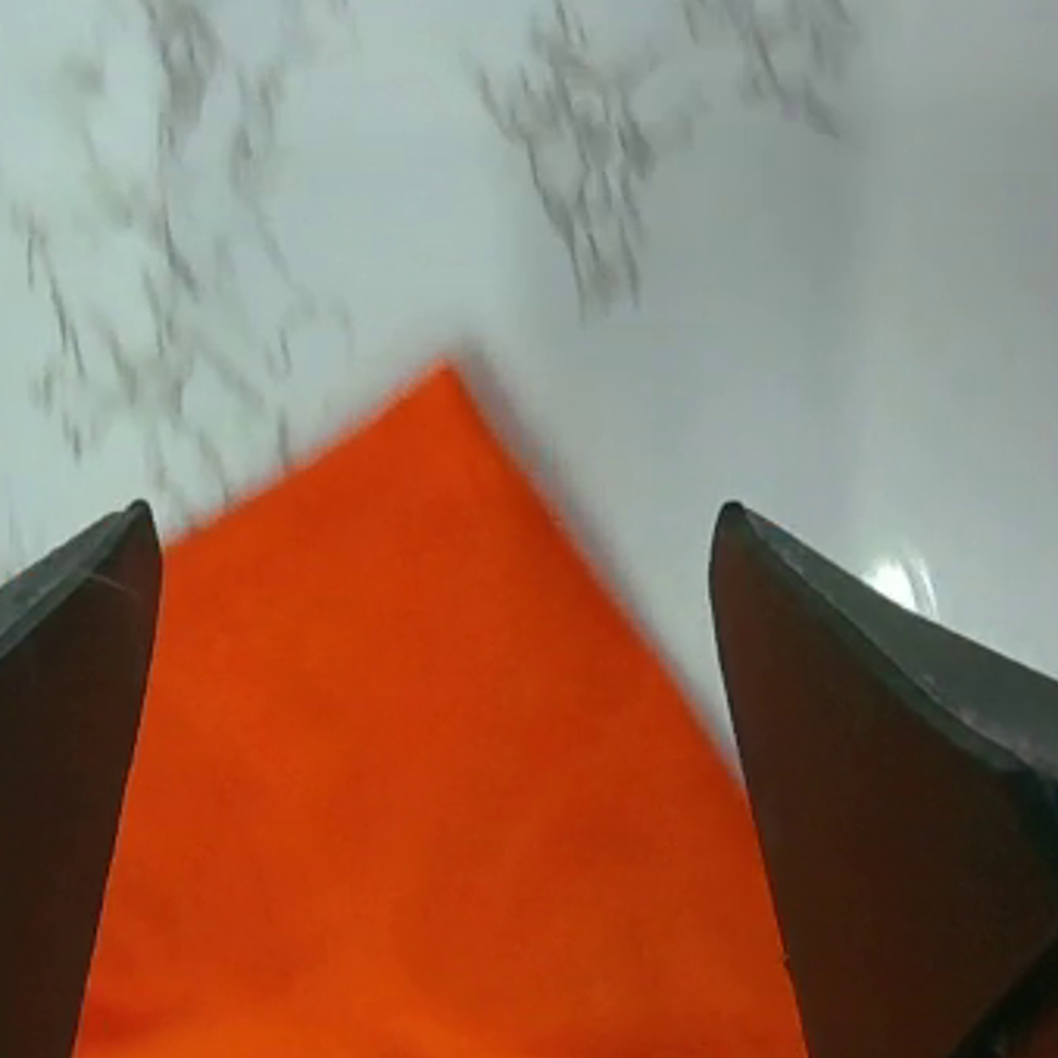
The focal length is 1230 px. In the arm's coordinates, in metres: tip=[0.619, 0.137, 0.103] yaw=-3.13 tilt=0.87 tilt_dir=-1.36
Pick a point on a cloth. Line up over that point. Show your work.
Cloth: pixel (441, 872)
Spot straight below the gripper: (532, 476)
Error right in the picture ≈ -0.018 m
Error up in the picture ≈ -0.077 m
Picture right, in the arm's axes = (cos(yaw), sin(yaw)) = (cos(-3.13), sin(-3.13)) = (-1.000, -0.012)
Picture up, in the arm's axes = (-sin(yaw), cos(yaw)) = (0.012, -1.000)
Move = error right × picture right + error up × picture up = -0.018 × (-1.000, -0.012) + (-0.077) × (0.012, -1.000) = (0.017, 0.077) m
Goal = tip + move = (0.619, 0.137) + (0.017, 0.077) = (0.636, 0.214) m
Length of the move = √(0.017² + 0.077²) = 0.079 m
Already lined up (within 0.02 m)? 0.079 ≥ 0.02, so no
